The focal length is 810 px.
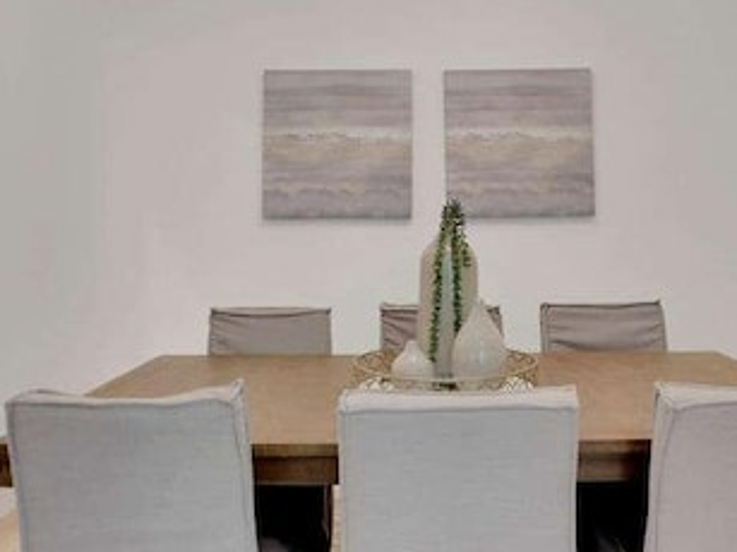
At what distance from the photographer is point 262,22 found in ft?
12.1

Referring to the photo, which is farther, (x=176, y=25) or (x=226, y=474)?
(x=176, y=25)

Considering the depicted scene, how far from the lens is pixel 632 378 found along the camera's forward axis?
221 cm

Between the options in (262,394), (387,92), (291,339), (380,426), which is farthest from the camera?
(387,92)

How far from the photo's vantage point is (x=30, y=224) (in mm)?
3562

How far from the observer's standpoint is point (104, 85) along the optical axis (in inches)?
147

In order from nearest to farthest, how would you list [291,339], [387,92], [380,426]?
1. [380,426]
2. [291,339]
3. [387,92]

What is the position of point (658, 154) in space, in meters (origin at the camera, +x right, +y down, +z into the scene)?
(1.35, -0.57, 3.72)

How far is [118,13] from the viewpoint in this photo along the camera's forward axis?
12.1 ft

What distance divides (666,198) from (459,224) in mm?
2107

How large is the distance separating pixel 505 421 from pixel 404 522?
258 mm

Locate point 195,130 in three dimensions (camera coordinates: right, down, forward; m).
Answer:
(-0.81, -0.69, 3.73)

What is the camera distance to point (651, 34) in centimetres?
368

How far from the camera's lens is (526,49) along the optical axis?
145 inches

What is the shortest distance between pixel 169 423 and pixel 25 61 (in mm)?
2609

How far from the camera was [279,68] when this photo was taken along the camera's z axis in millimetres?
3693

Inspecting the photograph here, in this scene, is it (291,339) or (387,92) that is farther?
(387,92)

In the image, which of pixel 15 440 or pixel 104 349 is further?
pixel 104 349

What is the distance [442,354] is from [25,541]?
100cm

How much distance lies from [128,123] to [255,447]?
99.2 inches

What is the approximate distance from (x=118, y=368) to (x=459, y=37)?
7.24ft

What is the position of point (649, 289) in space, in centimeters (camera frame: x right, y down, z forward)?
(129, 5, 375)

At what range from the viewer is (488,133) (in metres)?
3.67
